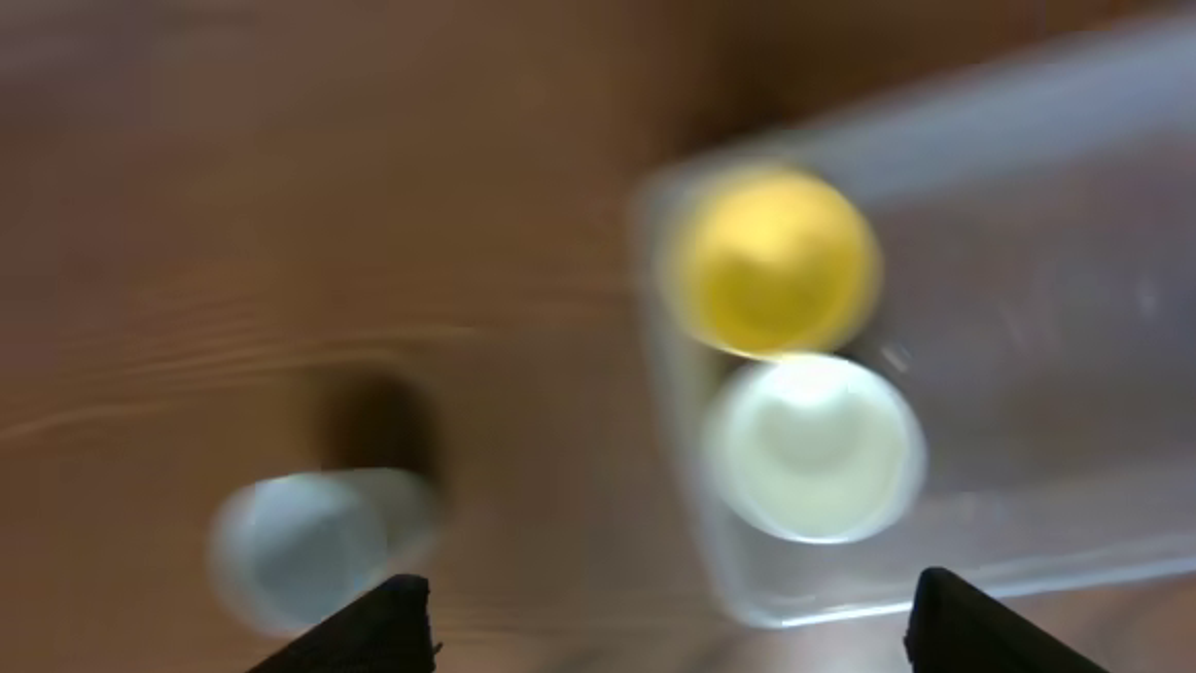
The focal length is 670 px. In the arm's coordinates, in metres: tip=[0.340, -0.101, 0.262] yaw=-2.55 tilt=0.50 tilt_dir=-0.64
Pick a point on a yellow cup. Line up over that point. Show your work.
Yellow cup: at (775, 260)
Where the gripper would land: (731, 458)
Gap right in the image ≈ 0.017 m
Gap up in the image ≈ 0.085 m
Image right, in the arm's axes = (cos(yaw), sin(yaw)) = (cos(-2.55), sin(-2.55)) = (-0.830, -0.558)
Image up, in the arm's axes = (-sin(yaw), cos(yaw)) = (0.558, -0.830)
Move = gap right × image right + gap up × image up = 0.017 × (-0.830, -0.558) + 0.085 × (0.558, -0.830) = (0.033, -0.080) m
New position = tip + move = (0.340, -0.101) + (0.033, -0.080) = (0.373, -0.181) m
Length of the move = √(0.033² + (-0.080)²) = 0.087 m
Lined up before the move (within 0.02 m)? 0.087 ≥ 0.02, so no
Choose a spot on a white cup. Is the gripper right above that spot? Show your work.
White cup: at (814, 449)
Where the gripper would land: (731, 458)
Gap right in the image ≈ 0.034 m
Gap up in the image ≈ 0.004 m
Image right, in the arm's axes = (cos(yaw), sin(yaw)) = (cos(-2.55), sin(-2.55)) = (-0.830, -0.558)
Image up, in the arm's axes = (-sin(yaw), cos(yaw)) = (0.558, -0.830)
Move = gap right × image right + gap up × image up = 0.034 × (-0.830, -0.558) + 0.004 × (0.558, -0.830) = (-0.026, -0.022) m
New position = tip + move = (0.340, -0.101) + (-0.026, -0.022) = (0.314, -0.123) m
Length of the move = √((-0.026)² + (-0.022)²) = 0.034 m
Lined up (within 0.02 m)? 0.034 ≥ 0.02, so no
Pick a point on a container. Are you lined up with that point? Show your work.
Container: at (1083, 307)
Where the gripper would land: (731, 458)
Gap right in the image ≈ 0.171 m
Gap up in the image ≈ 0.072 m
Image right, in the arm's axes = (cos(yaw), sin(yaw)) = (cos(-2.55), sin(-2.55)) = (-0.830, -0.558)
Image up, in the arm's axes = (-sin(yaw), cos(yaw)) = (0.558, -0.830)
Move = gap right × image right + gap up × image up = 0.171 × (-0.830, -0.558) + 0.072 × (0.558, -0.830) = (-0.102, -0.155) m
New position = tip + move = (0.340, -0.101) + (-0.102, -0.155) = (0.238, -0.256) m
Length of the move = √((-0.102)² + (-0.155)²) = 0.186 m
Lined up (within 0.02 m)? 0.186 ≥ 0.02, so no
